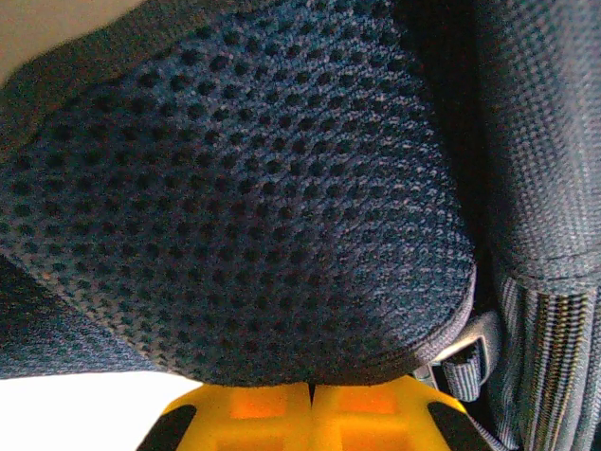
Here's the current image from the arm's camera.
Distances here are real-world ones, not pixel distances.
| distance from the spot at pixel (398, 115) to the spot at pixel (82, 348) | 9 centimeters. |
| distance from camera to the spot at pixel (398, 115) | 6 centimeters. |
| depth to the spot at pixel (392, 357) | 7 centimeters. |
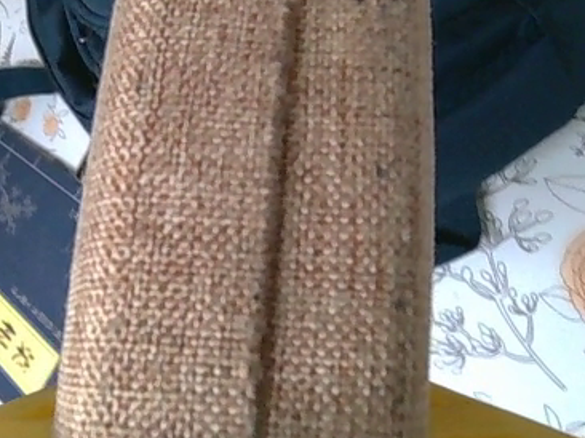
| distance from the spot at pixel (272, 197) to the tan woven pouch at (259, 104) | 1 centimeter. |
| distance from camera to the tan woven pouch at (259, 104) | 6 centimeters. |
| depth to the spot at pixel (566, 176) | 26 centimeters. |
